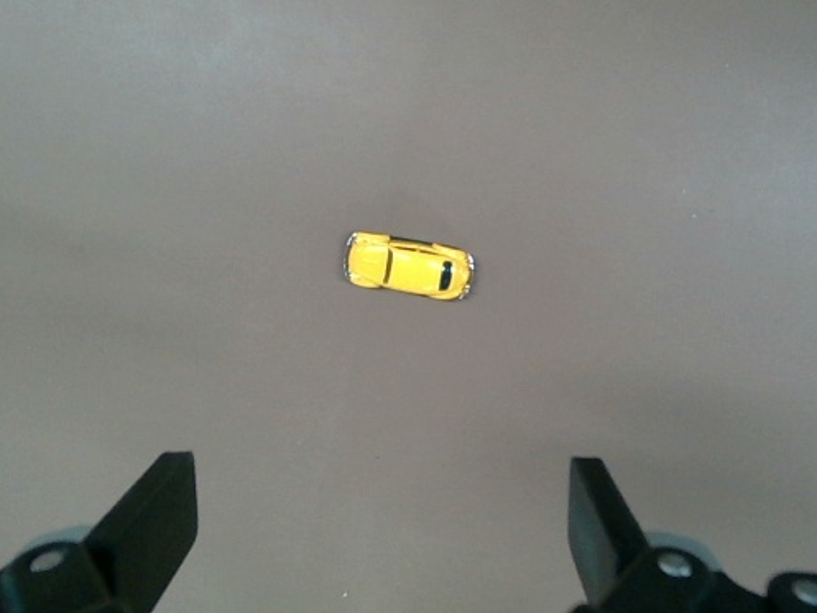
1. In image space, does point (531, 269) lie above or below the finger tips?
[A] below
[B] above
[B]
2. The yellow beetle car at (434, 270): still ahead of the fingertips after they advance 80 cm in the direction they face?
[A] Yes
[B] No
[B]
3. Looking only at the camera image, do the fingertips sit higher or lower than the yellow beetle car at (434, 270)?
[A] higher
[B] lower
[B]
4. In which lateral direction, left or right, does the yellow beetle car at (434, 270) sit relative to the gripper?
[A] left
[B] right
[B]
